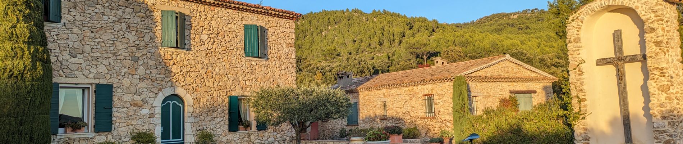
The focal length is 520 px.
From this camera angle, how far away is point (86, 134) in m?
13.0

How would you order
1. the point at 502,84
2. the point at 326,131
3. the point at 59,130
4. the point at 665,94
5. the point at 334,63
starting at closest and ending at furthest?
1. the point at 665,94
2. the point at 59,130
3. the point at 502,84
4. the point at 326,131
5. the point at 334,63

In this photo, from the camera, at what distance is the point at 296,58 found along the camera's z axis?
146 ft

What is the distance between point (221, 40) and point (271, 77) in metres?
2.07

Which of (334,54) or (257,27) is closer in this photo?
(257,27)

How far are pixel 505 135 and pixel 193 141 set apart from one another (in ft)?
28.9

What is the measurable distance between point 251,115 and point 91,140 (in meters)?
4.81

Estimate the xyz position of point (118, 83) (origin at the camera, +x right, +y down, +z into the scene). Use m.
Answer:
(-5.84, 0.31, 13.69)

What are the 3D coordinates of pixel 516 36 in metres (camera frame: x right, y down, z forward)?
(14.48, -2.95, 43.16)

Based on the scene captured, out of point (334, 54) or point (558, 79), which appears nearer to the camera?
point (558, 79)

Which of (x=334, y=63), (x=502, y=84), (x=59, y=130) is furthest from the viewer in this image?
(x=334, y=63)

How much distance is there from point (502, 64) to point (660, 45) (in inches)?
504

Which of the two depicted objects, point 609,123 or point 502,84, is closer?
point 609,123

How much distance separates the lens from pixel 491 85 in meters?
21.3

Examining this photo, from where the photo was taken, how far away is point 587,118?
35.8 ft

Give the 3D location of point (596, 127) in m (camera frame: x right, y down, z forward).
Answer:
(5.32, 1.15, 10.90)

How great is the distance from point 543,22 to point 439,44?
9612 mm

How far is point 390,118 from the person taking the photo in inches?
927

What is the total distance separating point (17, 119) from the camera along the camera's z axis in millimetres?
10367

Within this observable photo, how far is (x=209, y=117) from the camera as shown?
15.4 m

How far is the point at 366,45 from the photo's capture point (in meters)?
49.7

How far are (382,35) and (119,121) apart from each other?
38.5m

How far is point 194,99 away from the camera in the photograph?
15.1 metres
